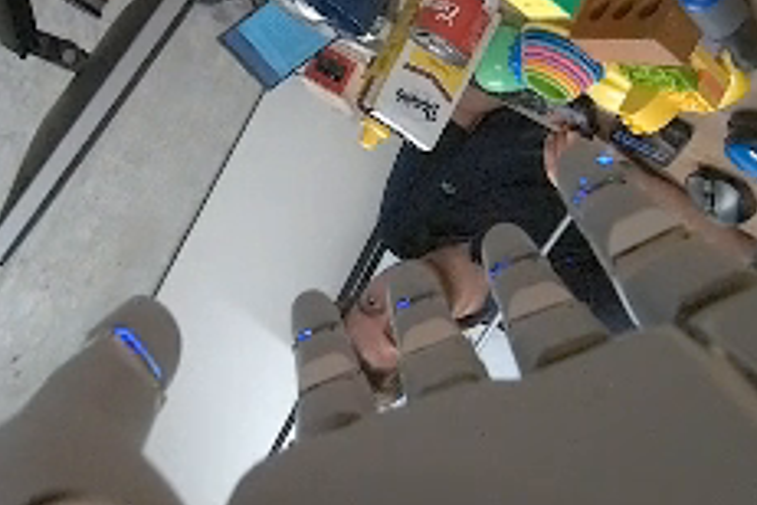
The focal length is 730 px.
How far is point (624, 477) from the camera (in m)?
0.062
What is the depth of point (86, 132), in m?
0.725
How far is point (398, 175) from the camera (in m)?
1.407
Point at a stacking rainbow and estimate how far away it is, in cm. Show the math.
Location: (558, 67)
Endpoints: (518, 39), (582, 90)
Size in pixels = √((582 − 518)² + (90 − 39)²) = 82 px
True size ≈ 7.2 cm
Distance = focal length × true size / size in pixels = 730 × 7.2 / 82 = 64.1 cm
